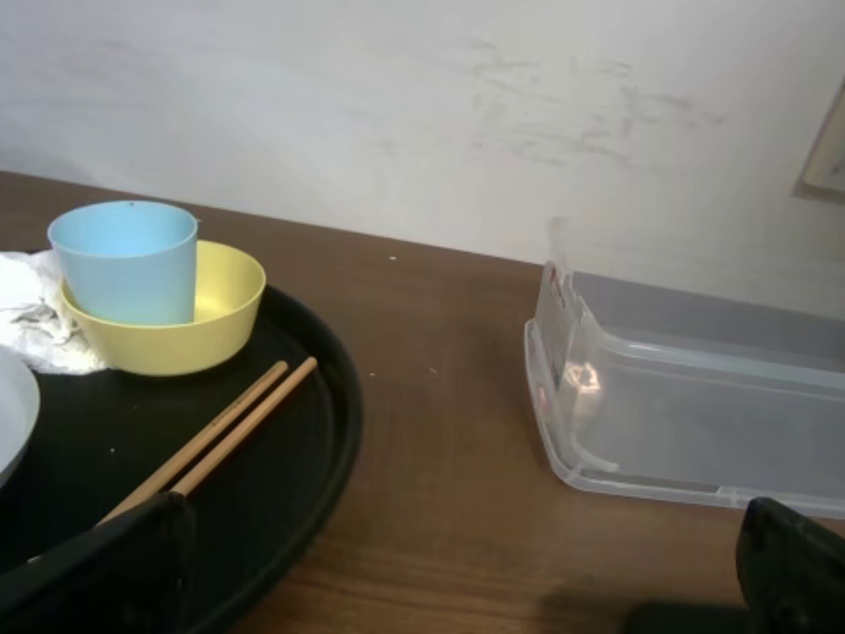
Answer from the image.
Is the bowl near [154, 351] less than 200 millimetres from the gripper's fingertips? Write 1 for yes and 0 for no.

0

left or right for the tray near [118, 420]
Tell me briefly.

For the tray, it's left.

How far forward must the end effector still travel before its fingertips draw even with the tray? I need it in mm. Tell me briefly.

Close to 196 millimetres.

Say the depth of the blue cup. I need it in mm. Tell me briefly.

Depth: 357 millimetres.

